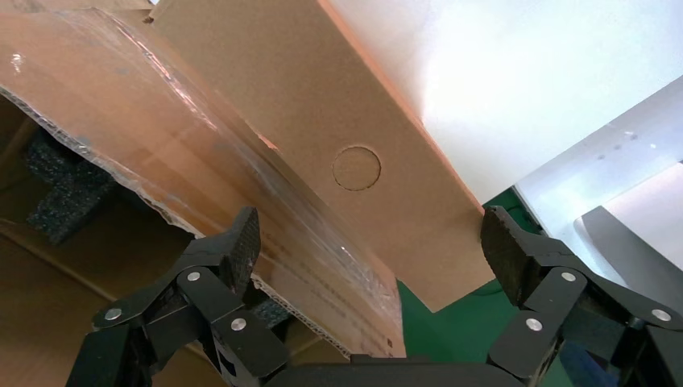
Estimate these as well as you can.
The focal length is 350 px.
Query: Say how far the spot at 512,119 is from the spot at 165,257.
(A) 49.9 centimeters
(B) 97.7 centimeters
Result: (A)
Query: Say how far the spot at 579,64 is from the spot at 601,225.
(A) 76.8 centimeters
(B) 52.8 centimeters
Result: (B)
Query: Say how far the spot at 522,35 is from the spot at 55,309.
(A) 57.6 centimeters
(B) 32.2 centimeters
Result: (A)
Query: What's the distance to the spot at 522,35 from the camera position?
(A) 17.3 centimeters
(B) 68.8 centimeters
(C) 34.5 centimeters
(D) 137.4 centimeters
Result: (C)
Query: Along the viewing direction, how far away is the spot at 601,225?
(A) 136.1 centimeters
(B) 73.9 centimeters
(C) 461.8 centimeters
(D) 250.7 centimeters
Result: (B)
